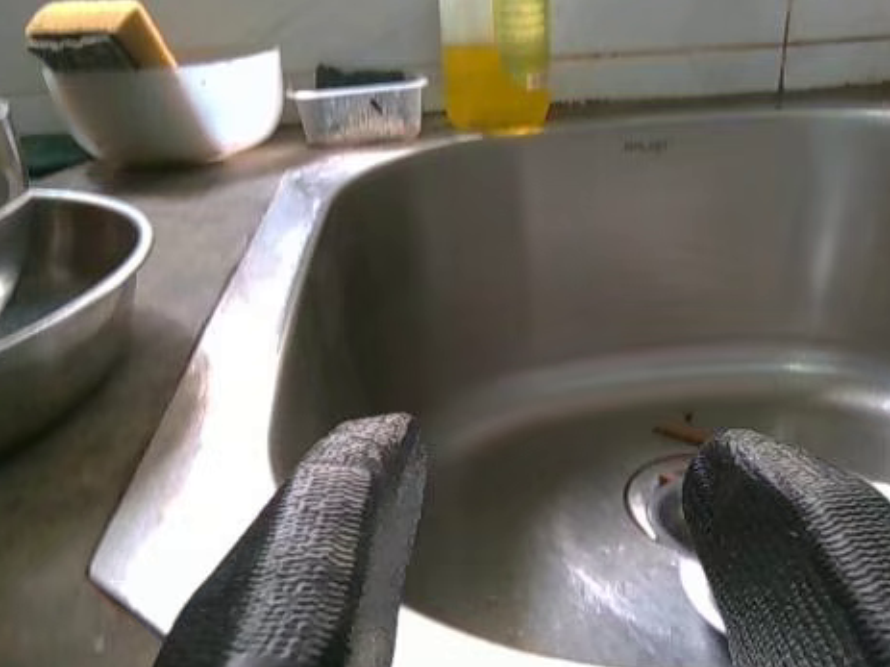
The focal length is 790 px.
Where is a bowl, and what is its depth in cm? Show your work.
Position in the image: (197, 112)
Endpoints: (66, 120), (280, 102)
Apparent span = √((280 − 66)² + (120 − 102)²) = 215 px
Real span ≈ 11.5 cm
Depth = focal length × real span / apparent span = 790 × 11.5 / 215 = 42.3 cm
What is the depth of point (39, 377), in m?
0.174
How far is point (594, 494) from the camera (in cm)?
48.1
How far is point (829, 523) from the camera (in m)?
0.072
